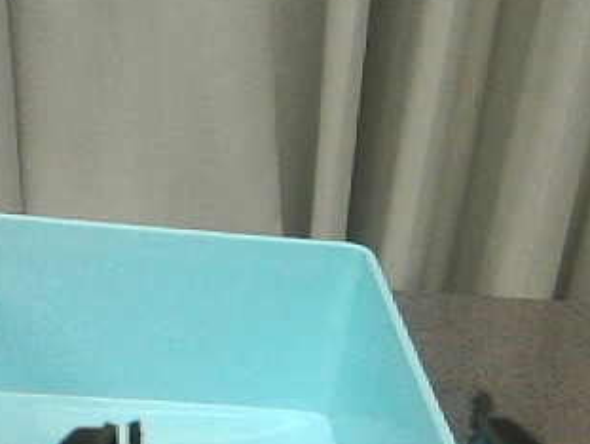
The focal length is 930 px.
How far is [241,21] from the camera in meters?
0.629

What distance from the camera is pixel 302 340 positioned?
50.2 centimetres

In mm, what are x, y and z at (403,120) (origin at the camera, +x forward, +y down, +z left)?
(697, -75, -81)

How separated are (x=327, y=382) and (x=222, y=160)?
0.705 feet

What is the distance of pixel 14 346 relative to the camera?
49.1cm

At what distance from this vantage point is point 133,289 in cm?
48.5

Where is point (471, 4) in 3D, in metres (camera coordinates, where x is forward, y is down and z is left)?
(0.678, -0.155, -0.127)

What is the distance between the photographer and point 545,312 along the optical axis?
2.308 ft

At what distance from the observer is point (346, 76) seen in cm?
65.9

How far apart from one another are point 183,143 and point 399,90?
0.548 ft

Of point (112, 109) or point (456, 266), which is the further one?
point (456, 266)

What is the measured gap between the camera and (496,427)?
0.355 ft

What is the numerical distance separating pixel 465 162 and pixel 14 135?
0.338 meters

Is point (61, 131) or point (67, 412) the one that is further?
point (61, 131)

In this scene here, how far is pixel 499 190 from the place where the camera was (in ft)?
2.381

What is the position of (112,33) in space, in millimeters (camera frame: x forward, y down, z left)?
(635, -127, 123)

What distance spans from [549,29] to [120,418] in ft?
1.351

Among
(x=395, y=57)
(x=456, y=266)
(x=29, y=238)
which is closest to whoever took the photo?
(x=29, y=238)

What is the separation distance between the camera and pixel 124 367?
0.500 metres

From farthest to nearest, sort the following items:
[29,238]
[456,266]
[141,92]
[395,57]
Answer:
[456,266] → [395,57] → [141,92] → [29,238]

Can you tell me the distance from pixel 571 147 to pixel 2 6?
41.3 cm

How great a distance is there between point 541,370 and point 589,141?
0.200 meters

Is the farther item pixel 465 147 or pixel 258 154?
pixel 465 147
